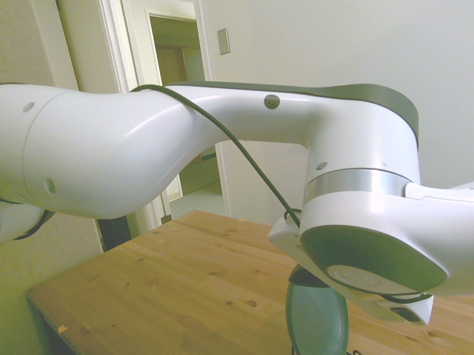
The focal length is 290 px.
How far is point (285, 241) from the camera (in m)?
0.374
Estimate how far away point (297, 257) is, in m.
0.388
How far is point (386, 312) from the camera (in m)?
0.369
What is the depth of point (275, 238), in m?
0.381
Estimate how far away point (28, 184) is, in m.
0.215
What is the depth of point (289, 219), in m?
0.358
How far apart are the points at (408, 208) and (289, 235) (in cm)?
17.5
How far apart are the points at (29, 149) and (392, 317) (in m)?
0.429
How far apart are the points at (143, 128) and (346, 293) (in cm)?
33.8
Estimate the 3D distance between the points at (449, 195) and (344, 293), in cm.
24.3
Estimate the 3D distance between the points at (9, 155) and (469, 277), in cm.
34.6
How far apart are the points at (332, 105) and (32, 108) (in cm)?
24.2
